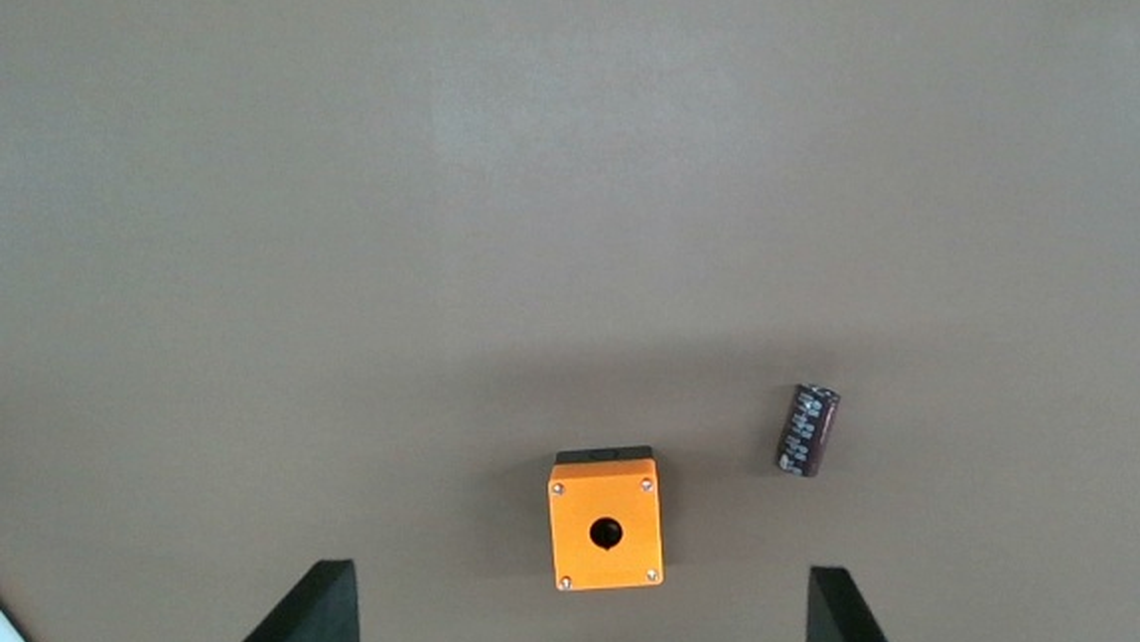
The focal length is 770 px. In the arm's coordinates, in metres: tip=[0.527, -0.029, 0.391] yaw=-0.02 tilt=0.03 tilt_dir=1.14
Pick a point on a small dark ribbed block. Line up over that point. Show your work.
Small dark ribbed block: at (807, 430)
Where the gripper would land: (614, 339)
Error right in the image ~ 0.136 m
Error up in the image ~ -0.064 m
Image right, in the arm's axes = (cos(yaw), sin(yaw)) = (cos(-0.02), sin(-0.02)) = (1.000, -0.020)
Image up, in the arm's axes = (-sin(yaw), cos(yaw)) = (0.020, 1.000)
Move = error right * image right + error up * image up = 0.136 * (1.000, -0.020) + (-0.064) * (0.020, 1.000) = (0.135, -0.067) m
New position = tip + move = (0.527, -0.029) + (0.135, -0.067) = (0.662, -0.096) m
Distance to move = sqrt(0.135**2 + (-0.067)**2) = 0.151 m
Already lined up (within 0.02 m)? 0.151 >= 0.02, so no
